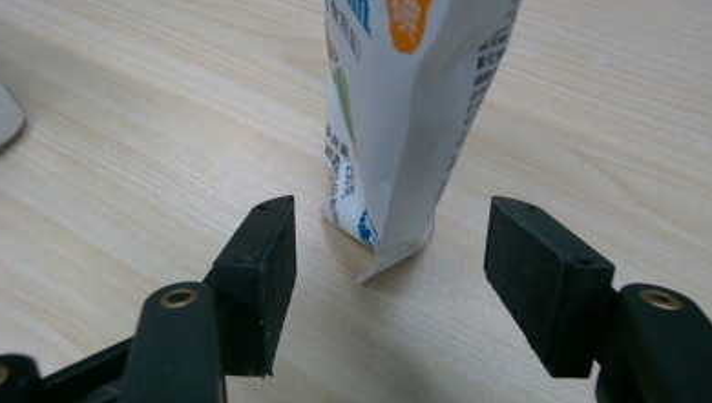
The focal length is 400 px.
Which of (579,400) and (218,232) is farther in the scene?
(218,232)

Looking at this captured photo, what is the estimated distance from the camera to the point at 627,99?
0.726ft

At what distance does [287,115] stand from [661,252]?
0.18 m

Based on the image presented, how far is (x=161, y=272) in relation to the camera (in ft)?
0.48

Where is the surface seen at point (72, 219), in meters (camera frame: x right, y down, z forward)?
(-0.111, 0.007, 0.155)

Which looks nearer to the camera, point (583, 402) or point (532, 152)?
point (583, 402)

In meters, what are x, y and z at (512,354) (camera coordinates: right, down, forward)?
(0.054, 0.053, 0.137)

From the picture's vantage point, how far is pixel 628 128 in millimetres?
208

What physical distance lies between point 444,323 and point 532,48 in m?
0.19

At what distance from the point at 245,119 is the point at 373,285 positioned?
0.10m

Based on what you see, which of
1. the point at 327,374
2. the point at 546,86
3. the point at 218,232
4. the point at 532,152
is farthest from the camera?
the point at 546,86

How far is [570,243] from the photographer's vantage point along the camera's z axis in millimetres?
75

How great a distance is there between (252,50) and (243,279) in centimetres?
18.7

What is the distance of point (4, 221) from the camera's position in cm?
15.2

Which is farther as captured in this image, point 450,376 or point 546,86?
point 546,86

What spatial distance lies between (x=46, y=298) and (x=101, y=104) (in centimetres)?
9.8

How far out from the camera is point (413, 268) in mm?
153

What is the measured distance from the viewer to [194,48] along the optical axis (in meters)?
0.22

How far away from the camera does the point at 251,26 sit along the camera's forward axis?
0.772ft

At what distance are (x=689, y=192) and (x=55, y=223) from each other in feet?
0.91

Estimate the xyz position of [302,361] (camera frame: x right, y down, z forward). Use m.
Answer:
(-0.018, 0.053, 0.132)

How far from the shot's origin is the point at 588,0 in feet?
0.93

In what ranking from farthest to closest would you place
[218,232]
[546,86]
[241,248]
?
[546,86], [218,232], [241,248]
